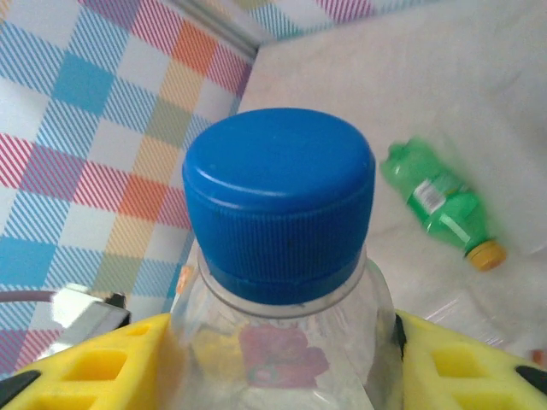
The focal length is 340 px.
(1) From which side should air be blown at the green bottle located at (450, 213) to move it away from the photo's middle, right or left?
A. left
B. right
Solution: A. left
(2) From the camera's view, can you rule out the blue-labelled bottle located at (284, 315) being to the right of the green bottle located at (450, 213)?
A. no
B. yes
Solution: B. yes
